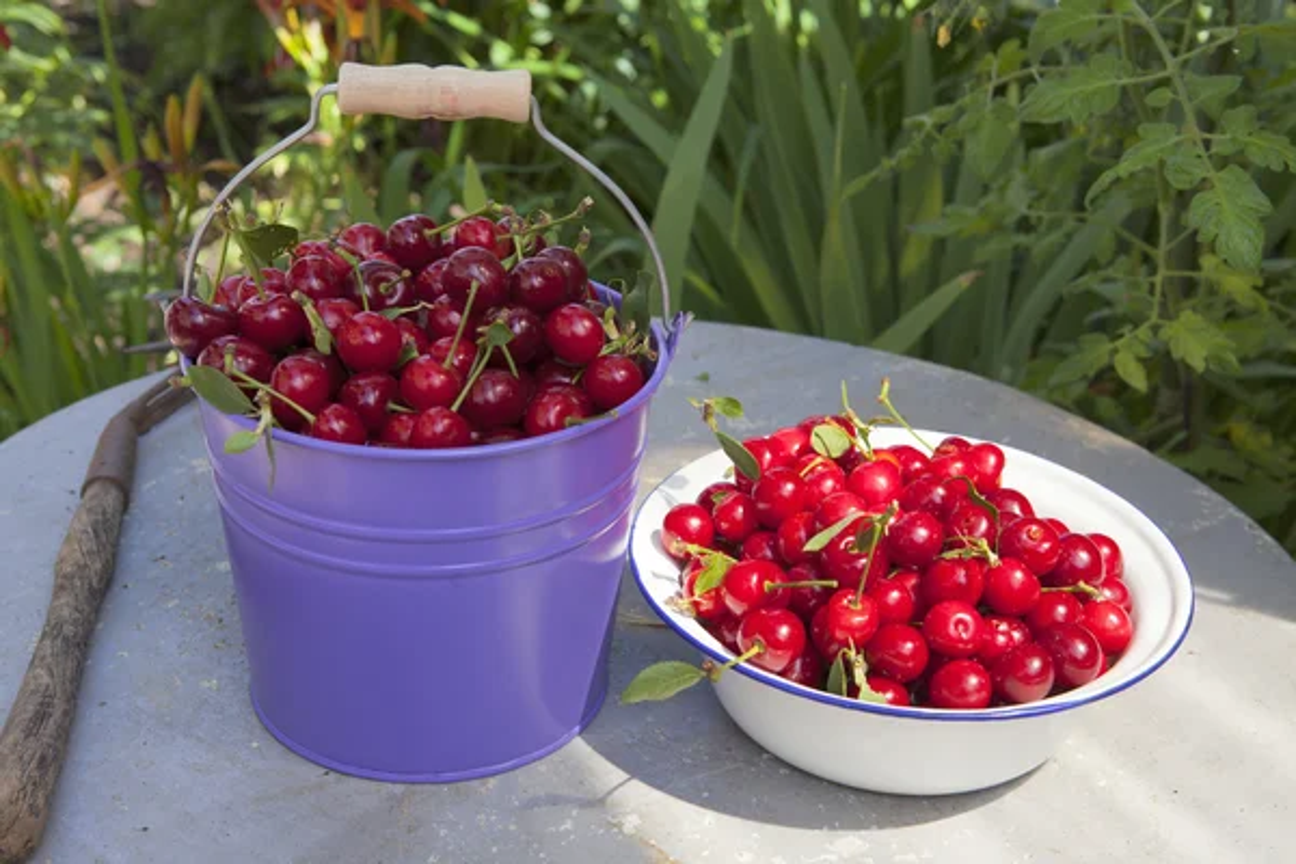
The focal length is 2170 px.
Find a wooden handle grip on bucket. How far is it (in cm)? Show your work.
Location: (435, 91)
Opposite edges: (338, 87), (530, 96)
Apparent size = √((530 - 338)² + (96 - 87)²) = 192 px
Actual size ≈ 7.2 cm
Depth = focal length · actual size / apparent size = 2170 · 7.2 / 192 = 81.4 cm
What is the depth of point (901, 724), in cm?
76.7
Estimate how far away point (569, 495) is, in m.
0.780
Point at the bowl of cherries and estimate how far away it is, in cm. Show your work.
Location: (899, 597)
Opposite edges: (631, 562), (1184, 636)
Apparent size = √((1184 - 631)² + (636 - 562)²) = 558 px
Actual size ≈ 20.5 cm
Depth = focal length · actual size / apparent size = 2170 · 20.5 / 558 = 79.7 cm
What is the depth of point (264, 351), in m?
0.779
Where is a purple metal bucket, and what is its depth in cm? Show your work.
Location: (430, 573)
Opposite edges: (359, 774), (573, 152)
Apparent size = √((573 - 359)² + (774 - 152)²) = 658 px
Actual size ≈ 23.9 cm
Depth = focal length · actual size / apparent size = 2170 · 23.9 / 658 = 78.8 cm
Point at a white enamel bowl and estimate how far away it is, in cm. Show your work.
Location: (929, 731)
Opposite edges: (722, 675), (1189, 623)
Apparent size = √((1189 - 722)² + (675 - 623)²) = 470 px
Actual size ≈ 17.1 cm
Depth = focal length · actual size / apparent size = 2170 · 17.1 / 470 = 79.0 cm
